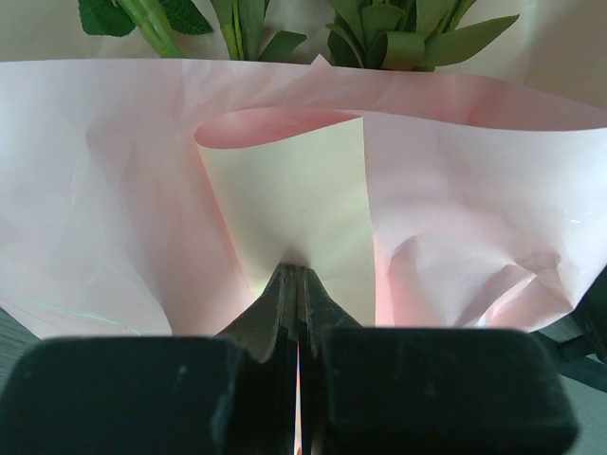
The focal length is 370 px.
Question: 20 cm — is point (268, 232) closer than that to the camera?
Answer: Yes.

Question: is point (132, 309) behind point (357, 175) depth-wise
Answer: Yes.

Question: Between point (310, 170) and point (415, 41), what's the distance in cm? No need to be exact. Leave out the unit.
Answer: 5

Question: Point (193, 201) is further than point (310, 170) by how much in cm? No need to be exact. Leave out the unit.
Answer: 3

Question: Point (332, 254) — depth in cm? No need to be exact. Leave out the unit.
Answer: 13

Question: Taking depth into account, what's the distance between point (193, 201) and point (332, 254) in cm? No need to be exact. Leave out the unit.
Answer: 5

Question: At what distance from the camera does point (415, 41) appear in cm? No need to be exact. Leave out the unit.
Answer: 11

